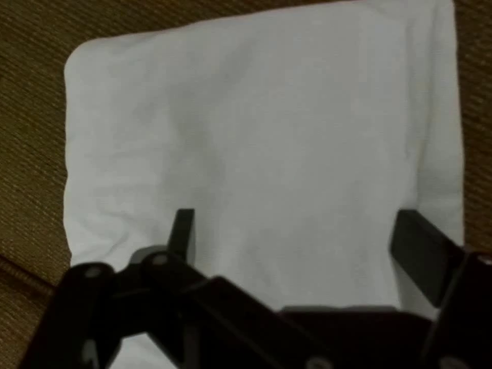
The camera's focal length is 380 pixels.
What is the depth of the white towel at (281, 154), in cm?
19.0
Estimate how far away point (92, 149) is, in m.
0.21
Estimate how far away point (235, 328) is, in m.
0.08
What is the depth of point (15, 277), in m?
0.26
